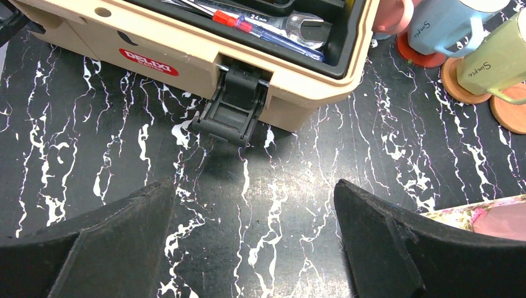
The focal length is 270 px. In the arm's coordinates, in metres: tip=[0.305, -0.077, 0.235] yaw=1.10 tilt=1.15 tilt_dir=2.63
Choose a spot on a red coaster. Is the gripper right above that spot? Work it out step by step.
Red coaster: pixel (428, 61)
Where the gripper would land: (241, 209)
Error right in the image ≈ 0.304 m
Error up in the image ≈ 0.238 m
Image right, in the arm's axes = (cos(yaw), sin(yaw)) = (cos(1.10), sin(1.10)) = (0.454, 0.891)
Image up, in the arm's axes = (-sin(yaw), cos(yaw)) = (-0.891, 0.454)
Move = error right · image right + error up · image up = 0.304 · (0.454, 0.891) + 0.238 · (-0.891, 0.454) = (-0.074, 0.379) m
Target = tip + move = (0.305, -0.077) + (-0.074, 0.379) = (0.231, 0.302) m
Length of the move = √((-0.074)² + 0.379²) = 0.386 m
Lined up (within 0.02 m)? 0.386 ≥ 0.02, so no
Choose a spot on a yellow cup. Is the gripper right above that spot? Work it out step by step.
Yellow cup: pixel (492, 67)
Where the gripper would land: (241, 209)
Error right in the image ≈ 0.339 m
Error up in the image ≈ 0.186 m
Image right, in the arm's axes = (cos(yaw), sin(yaw)) = (cos(1.10), sin(1.10)) = (0.454, 0.891)
Image up, in the arm's axes = (-sin(yaw), cos(yaw)) = (-0.891, 0.454)
Move = error right · image right + error up · image up = 0.339 · (0.454, 0.891) + 0.186 · (-0.891, 0.454) = (-0.012, 0.386) m
Target = tip + move = (0.305, -0.077) + (-0.012, 0.386) = (0.293, 0.309) m
Length of the move = √((-0.012)² + 0.386²) = 0.386 m
Lined up (within 0.02 m)? 0.386 ≥ 0.02, so no
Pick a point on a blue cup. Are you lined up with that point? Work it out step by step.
Blue cup: pixel (446, 18)
Where the gripper would land: (241, 209)
Error right in the image ≈ 0.271 m
Error up in the image ≈ 0.247 m
Image right, in the arm's axes = (cos(yaw), sin(yaw)) = (cos(1.10), sin(1.10)) = (0.454, 0.891)
Image up, in the arm's axes = (-sin(yaw), cos(yaw)) = (-0.891, 0.454)
Move = error right · image right + error up · image up = 0.271 · (0.454, 0.891) + 0.247 · (-0.891, 0.454) = (-0.097, 0.354) m
Target = tip + move = (0.305, -0.077) + (-0.097, 0.354) = (0.208, 0.277) m
Length of the move = √((-0.097)² + 0.354²) = 0.367 m
Lined up (within 0.02 m)? 0.367 ≥ 0.02, so no
